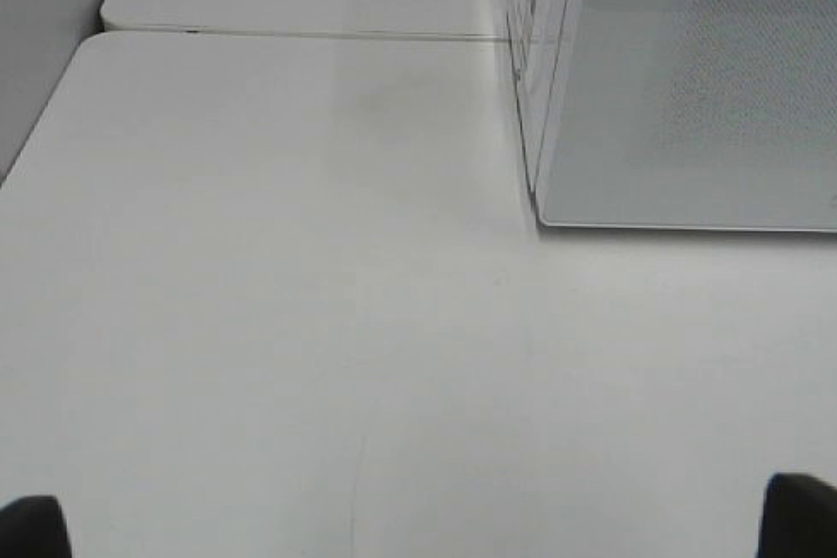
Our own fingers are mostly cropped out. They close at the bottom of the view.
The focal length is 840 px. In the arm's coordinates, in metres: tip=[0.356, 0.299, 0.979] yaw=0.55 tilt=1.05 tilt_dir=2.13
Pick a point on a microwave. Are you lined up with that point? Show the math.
Microwave: pixel (753, 83)
Spot straight below the gripper: below the image
Gap right in the image ≈ 0.187 m
Gap up in the image ≈ 0.331 m
Image right, in the arm's axes = (cos(yaw), sin(yaw)) = (cos(0.55), sin(0.55)) = (0.853, 0.523)
Image up, in the arm's axes = (-sin(yaw), cos(yaw)) = (-0.523, 0.853)
Move = gap right * image right + gap up * image up = 0.187 * (0.853, 0.523) + 0.331 * (-0.523, 0.853) = (-0.014, 0.380) m
Goal = tip + move = (0.356, 0.299) + (-0.014, 0.380) = (0.342, 0.679) m
Distance to move = sqrt((-0.014)^2 + 0.380^2) = 0.380 m
Lined up (within 0.02 m)? 0.380 >= 0.02, so no
